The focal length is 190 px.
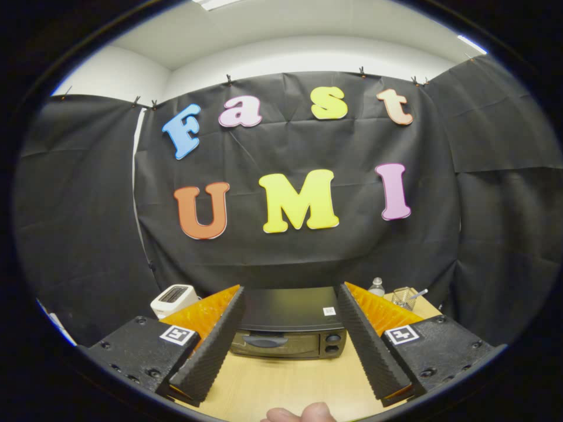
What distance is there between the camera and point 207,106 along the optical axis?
0.853m

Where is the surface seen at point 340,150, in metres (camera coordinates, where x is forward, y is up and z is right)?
(0.825, 0.334, 0.276)

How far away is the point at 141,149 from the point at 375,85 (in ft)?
4.890

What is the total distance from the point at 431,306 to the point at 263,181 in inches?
38.36

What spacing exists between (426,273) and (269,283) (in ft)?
2.779

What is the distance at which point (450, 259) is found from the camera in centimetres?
69.9

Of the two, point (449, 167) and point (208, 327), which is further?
point (449, 167)

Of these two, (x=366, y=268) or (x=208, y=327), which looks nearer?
(x=208, y=327)

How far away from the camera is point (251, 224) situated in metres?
0.850

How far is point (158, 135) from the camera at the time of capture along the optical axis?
86.3 centimetres

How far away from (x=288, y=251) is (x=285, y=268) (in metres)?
0.097

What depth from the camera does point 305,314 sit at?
1.371ft

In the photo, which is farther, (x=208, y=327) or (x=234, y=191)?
(x=234, y=191)

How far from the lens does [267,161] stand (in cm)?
85.2

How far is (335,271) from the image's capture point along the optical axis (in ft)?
2.665

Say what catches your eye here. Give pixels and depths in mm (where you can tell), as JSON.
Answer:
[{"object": "handle", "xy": [265, 340], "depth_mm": 345}, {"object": "glass cup", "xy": [404, 297]}, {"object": "wooden table", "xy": [288, 381]}, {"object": "clear bottle", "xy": [376, 287]}, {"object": "white pop-up toaster", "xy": [174, 299], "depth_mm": 535}, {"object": "black toaster oven", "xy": [288, 325], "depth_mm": 378}]

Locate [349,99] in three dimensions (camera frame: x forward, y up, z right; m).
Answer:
(0.806, 0.707, 0.356)

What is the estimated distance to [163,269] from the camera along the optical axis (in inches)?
33.86
